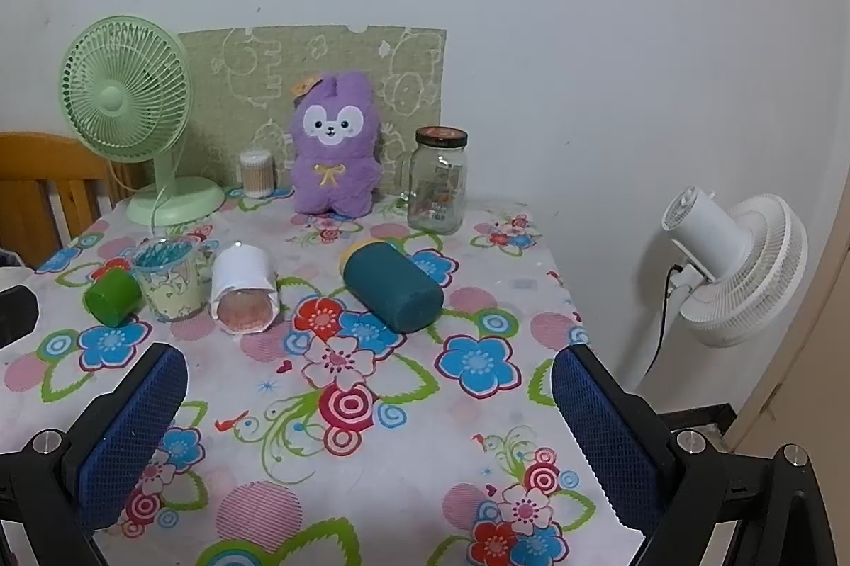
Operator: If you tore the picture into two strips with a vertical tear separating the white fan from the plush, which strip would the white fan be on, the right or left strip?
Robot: Right
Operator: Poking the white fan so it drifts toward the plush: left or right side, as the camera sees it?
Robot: Right
